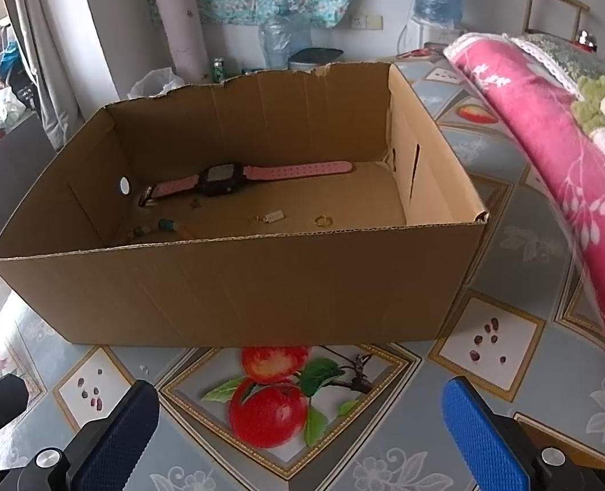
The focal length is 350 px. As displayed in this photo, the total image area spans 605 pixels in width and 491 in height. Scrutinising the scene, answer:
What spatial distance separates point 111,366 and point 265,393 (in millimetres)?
126

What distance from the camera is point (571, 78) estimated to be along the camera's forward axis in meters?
0.449

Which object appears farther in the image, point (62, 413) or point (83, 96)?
point (83, 96)

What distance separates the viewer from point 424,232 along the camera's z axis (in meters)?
0.143

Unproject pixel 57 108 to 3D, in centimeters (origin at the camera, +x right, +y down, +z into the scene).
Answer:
(-123.5, -74.4, 138.3)

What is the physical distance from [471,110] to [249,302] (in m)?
0.399

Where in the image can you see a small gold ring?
(322,221)

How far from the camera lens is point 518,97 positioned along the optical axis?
17.14 inches

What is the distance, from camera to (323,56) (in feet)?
4.962

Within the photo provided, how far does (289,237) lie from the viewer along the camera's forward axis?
0.146 m

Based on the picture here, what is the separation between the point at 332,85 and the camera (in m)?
0.308

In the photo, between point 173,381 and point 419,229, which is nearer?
point 419,229

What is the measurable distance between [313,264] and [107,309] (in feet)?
0.449

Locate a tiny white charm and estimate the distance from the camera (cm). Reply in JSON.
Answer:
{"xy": [273, 218], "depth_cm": 31.6}

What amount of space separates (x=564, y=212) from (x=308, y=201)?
0.893ft

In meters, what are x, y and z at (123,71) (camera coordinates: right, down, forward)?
(-0.893, -0.911, 1.471)

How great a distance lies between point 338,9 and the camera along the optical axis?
1.563 metres

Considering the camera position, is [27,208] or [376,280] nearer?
[376,280]

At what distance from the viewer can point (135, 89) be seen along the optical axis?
1.511m
